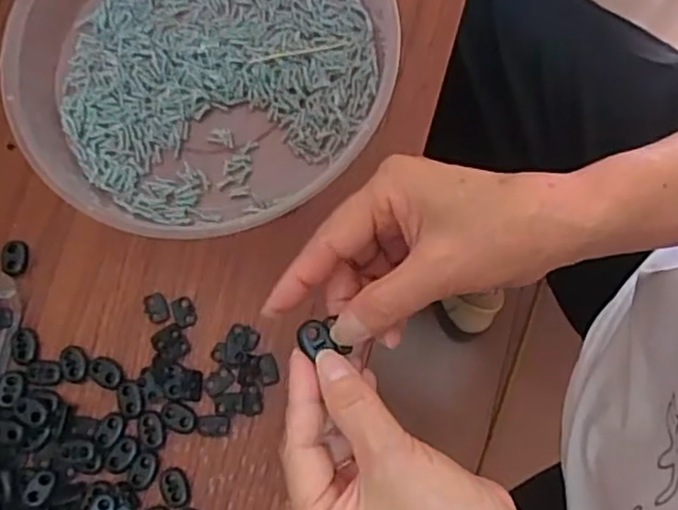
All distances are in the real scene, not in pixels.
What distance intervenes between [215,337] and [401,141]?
0.170 metres

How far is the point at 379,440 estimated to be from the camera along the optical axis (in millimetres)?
276

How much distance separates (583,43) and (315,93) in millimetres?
206

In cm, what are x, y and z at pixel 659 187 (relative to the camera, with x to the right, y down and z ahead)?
(14.8, -3.1, 30.7)

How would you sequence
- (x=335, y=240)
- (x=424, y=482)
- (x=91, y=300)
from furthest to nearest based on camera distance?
1. (x=91, y=300)
2. (x=335, y=240)
3. (x=424, y=482)

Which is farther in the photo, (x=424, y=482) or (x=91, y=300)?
(x=91, y=300)

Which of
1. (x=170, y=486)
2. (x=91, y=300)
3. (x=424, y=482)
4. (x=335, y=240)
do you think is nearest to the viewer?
(x=424, y=482)

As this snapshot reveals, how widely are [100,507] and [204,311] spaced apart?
12.1 centimetres

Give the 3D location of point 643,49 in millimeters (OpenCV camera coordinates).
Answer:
(224, -151, 494)

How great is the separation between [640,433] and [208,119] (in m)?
0.319

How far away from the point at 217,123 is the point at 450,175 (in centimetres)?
20.3

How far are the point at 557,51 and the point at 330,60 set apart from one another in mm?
174

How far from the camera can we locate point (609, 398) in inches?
15.36

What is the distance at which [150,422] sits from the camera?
40.6 centimetres

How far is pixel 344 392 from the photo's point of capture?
29.0 centimetres

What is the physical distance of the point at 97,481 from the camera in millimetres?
399

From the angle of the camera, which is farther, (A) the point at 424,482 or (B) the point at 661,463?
(B) the point at 661,463

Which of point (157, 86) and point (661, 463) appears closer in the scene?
point (661, 463)

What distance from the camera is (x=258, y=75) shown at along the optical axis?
0.453m

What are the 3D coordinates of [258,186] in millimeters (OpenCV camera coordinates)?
(-49, -42, 438)

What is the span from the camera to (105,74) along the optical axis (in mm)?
471

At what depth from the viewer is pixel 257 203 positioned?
43.4 cm

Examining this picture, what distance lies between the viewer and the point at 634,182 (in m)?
0.304
